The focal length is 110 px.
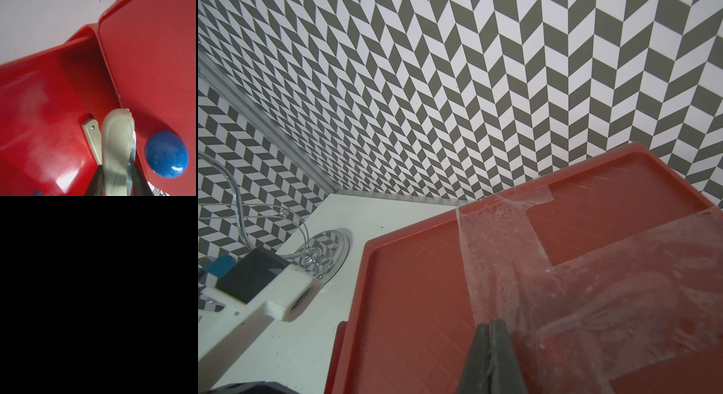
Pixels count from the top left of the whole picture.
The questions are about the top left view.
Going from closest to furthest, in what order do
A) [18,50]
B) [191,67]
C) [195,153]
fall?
[191,67]
[195,153]
[18,50]

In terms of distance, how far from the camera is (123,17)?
6.9 cm

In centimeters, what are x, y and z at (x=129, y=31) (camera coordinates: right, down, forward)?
(2.0, -4.0, 6.9)

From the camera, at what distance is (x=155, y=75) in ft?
0.228

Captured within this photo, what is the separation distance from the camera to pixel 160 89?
2.82 inches

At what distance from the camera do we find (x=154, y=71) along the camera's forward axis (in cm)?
6.9

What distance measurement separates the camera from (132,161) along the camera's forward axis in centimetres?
7.7

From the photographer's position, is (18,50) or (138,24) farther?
(18,50)

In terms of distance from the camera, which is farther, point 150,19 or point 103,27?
point 103,27

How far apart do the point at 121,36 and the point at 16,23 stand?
0.172 m

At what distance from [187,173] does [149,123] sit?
2.16 inches

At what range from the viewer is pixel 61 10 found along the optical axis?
213 mm

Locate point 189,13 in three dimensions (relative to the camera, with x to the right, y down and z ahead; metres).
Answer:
(0.044, -0.038, 0.049)

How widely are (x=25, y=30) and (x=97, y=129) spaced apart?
0.177m

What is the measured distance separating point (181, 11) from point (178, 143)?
0.254 ft

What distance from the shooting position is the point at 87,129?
0.164m

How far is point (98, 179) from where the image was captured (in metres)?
0.071
